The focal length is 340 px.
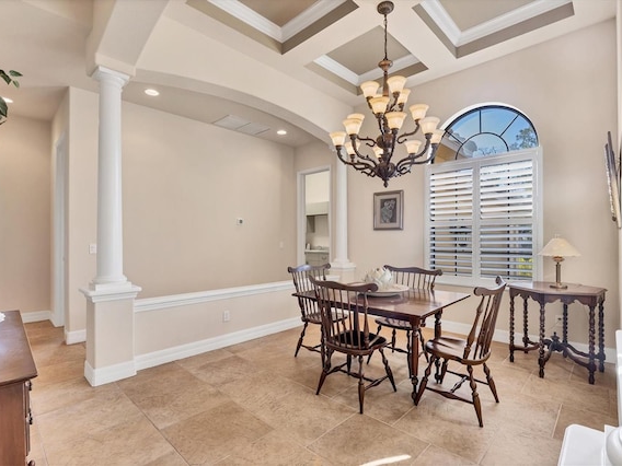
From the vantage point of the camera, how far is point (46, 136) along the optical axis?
17.2ft

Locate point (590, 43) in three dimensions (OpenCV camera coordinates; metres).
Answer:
(2.82, -1.91, 3.35)

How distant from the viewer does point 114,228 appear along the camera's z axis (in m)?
3.16

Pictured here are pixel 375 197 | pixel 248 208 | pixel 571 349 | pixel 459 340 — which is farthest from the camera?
pixel 248 208

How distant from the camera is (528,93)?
3.74 meters

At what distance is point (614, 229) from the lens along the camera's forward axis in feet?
10.5

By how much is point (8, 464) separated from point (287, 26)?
395 cm

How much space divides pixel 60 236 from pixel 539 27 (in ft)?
20.9

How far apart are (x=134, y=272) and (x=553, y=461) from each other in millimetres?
4977

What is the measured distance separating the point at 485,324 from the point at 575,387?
125 cm

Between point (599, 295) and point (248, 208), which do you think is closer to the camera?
point (599, 295)

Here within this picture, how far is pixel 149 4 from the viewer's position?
7.93 ft

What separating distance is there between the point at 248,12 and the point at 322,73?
1297mm

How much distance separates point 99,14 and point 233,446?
3.37 metres

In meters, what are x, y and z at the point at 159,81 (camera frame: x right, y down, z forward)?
(-1.53, -1.53, 3.48)

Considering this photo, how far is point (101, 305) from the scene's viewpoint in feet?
9.88

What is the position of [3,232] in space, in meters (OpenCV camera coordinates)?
(-4.30, -0.01, 4.90)

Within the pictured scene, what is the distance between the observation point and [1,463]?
1.20 m

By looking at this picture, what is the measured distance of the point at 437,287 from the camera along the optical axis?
4.46 m

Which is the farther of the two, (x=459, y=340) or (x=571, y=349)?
(x=571, y=349)

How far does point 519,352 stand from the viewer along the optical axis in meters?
3.55

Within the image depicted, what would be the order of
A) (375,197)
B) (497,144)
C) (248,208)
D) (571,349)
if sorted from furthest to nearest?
1. (248,208)
2. (375,197)
3. (497,144)
4. (571,349)

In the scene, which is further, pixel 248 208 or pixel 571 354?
pixel 248 208
